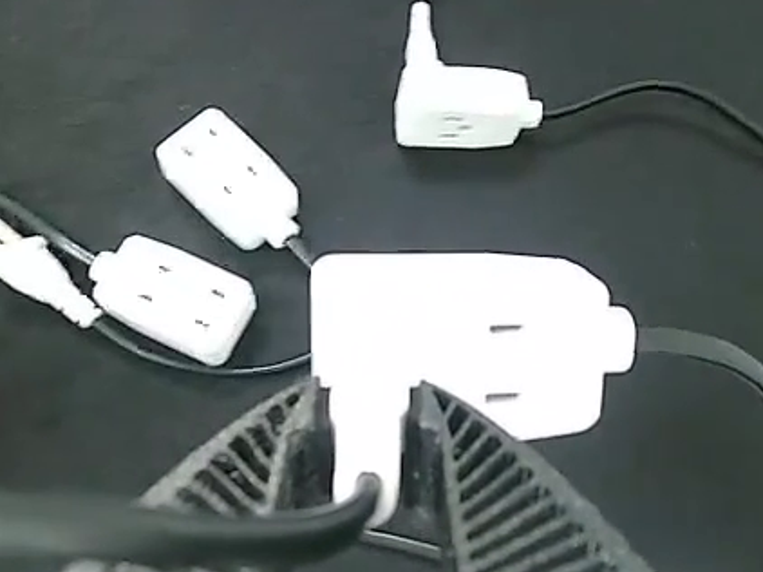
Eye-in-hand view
In image terms, the vertical direction the white two-slot socket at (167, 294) must move to reach the white plug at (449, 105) is up.
For the white two-slot socket to be centred across the width of the image, it must move to the right.
The photo shows the white two-slot socket, relative to the white plug, on the left.
